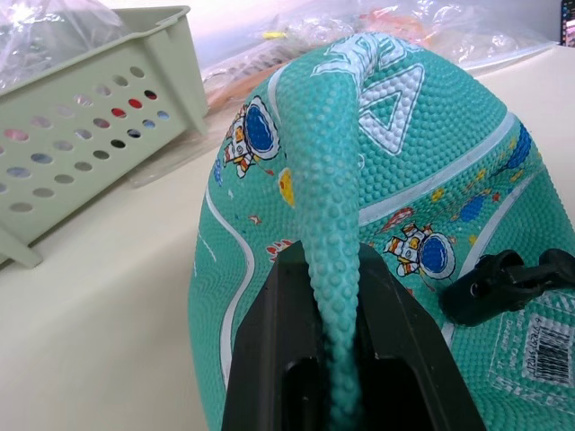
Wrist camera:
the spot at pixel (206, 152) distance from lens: 0.37 metres
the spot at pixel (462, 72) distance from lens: 0.11 metres
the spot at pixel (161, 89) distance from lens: 0.32 metres
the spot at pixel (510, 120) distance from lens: 0.13 metres
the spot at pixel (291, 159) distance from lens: 0.07 metres
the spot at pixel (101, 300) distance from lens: 0.24 metres
